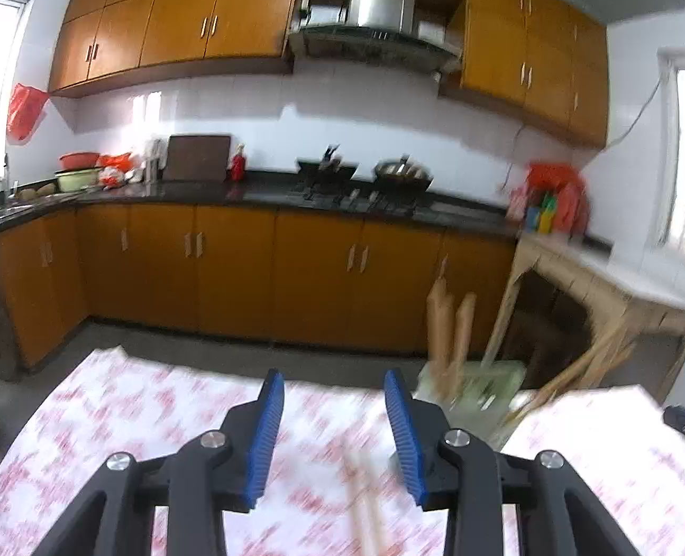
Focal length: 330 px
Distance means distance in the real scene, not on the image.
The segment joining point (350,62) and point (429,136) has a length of 66 cm.
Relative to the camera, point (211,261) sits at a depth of 143 cm.
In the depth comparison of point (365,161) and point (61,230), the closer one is point (61,230).
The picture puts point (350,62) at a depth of 164 cm.
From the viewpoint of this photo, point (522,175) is 190 cm away.
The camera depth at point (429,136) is 181 cm.
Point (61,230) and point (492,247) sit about 219 cm from each other.
